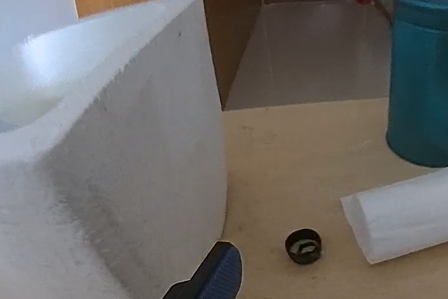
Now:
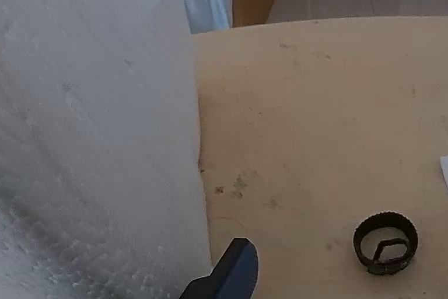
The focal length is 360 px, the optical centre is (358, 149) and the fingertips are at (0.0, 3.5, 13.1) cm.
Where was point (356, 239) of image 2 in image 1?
[286, 244]
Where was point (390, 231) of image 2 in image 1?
[307, 240]
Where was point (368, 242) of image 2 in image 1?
[294, 246]
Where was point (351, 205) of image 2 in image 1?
[283, 226]
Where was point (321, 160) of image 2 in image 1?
[267, 202]
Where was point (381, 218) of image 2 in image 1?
[301, 232]
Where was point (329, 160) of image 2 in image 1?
[272, 202]
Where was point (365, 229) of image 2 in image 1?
[292, 240]
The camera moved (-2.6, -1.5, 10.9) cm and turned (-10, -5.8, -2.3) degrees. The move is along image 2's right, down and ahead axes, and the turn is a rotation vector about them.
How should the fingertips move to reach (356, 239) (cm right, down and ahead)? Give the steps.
Match in image 1: (286, 244)
Lens distortion: small
Corrected for the turn = (286, 244) rotated by (10, 5.8, 2.3) degrees = (323, 176)
Parallax in y = 176 - 239 = -63 px
Pixels from centre = 176 - 149 = 27 px
Depth = (focal length * move down - pixels from centre * move ahead) / parallax = (360 * (-1.5) - 27 * 10.9) / (-63) = (-540 - 294.3) / (-63) = -834.3 / (-63) = 13.2 cm
Right of the camera = (x - centre x) * depth / focal length = (356 - 358) * 13.2 / 360 = -0.1 cm
Down from the camera = (y - centre y) * depth / focal length = (239 - 149) * 13.2 / 360 = 3.3 cm
From the fingertips = (right, down, depth) - fingertips = (-0.1, 3.3, 13.2) - (0.0, 3.5, 13.1) = (-0.1, -0.2, 0.1) cm
Between the fingers? yes
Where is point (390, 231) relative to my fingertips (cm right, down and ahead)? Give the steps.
Match in image 1: (307, 240)
Lens distortion: small
Corrected for the turn = (307, 240) rotated by (10, 5.8, 2.3) degrees = (343, 173)
Parallax in y = 173 - 231 = -58 px
Pixels from centre = 173 - 149 = 24 px
Depth = (focal length * move down - pixels from centre * move ahead) / parallax = (360 * (-1.5) - 24 * 10.9) / (-58) = (-540 - 261.6) / (-58) = -801.6 / (-58) = 13.8 cm
Right of the camera = (x - centre x) * depth / focal length = (390 - 358) * 13.8 / 360 = 1.2 cm
Down from the camera = (y - centre y) * depth / focal length = (231 - 149) * 13.8 / 360 = 3.1 cm
From the fingertips = (right, down, depth) - fingertips = (1.2, 3.1, 13.8) - (0.0, 3.5, 13.1) = (1.2, -0.4, 0.7) cm
Between the fingers? maybe
